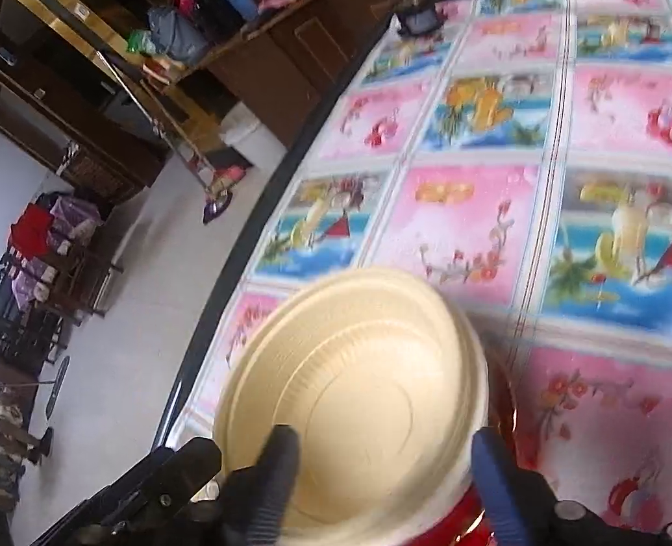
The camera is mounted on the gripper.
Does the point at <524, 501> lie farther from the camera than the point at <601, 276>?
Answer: no
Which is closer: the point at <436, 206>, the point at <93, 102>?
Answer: the point at <436, 206>
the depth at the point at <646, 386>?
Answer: 167 millimeters
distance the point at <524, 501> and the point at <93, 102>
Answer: 4628 millimeters
